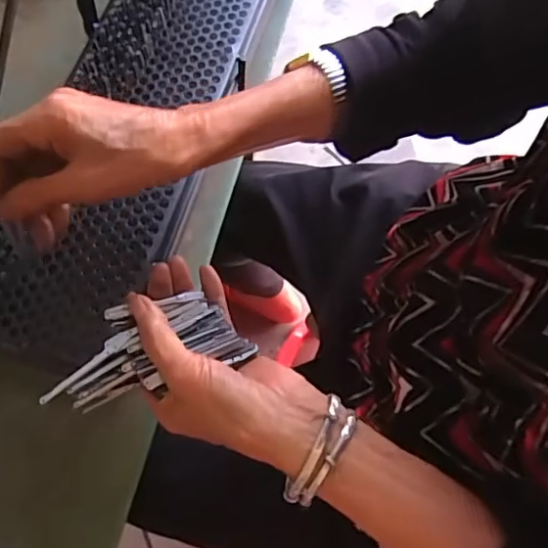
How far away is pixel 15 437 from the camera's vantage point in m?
0.421

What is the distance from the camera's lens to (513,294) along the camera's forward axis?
12.49 inches

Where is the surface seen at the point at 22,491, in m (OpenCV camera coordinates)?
(-0.195, 0.165, 0.410)

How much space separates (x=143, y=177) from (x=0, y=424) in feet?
0.836

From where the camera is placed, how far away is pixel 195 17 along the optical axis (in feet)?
1.591

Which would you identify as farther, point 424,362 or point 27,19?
point 27,19

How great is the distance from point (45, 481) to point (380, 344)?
10.96 inches

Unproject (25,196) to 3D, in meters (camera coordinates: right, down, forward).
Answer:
(-0.148, -0.047, 0.303)

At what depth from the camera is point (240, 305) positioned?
1045 mm

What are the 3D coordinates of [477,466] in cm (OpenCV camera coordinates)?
(11.8, 11.5, 38.0)

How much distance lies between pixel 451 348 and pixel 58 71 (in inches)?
18.55

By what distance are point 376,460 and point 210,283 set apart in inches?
5.92

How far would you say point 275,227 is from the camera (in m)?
0.565

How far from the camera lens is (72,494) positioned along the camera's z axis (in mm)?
414

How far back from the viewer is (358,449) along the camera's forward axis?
325mm

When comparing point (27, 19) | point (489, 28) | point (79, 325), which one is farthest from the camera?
point (27, 19)

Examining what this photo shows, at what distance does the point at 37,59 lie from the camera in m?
0.545

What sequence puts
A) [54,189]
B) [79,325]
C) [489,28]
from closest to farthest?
1. [54,189]
2. [489,28]
3. [79,325]

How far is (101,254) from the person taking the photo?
403mm

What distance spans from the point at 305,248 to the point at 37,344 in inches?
10.96

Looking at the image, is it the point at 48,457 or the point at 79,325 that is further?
the point at 48,457

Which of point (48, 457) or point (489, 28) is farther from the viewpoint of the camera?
point (48, 457)

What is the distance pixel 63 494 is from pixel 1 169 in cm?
25.5
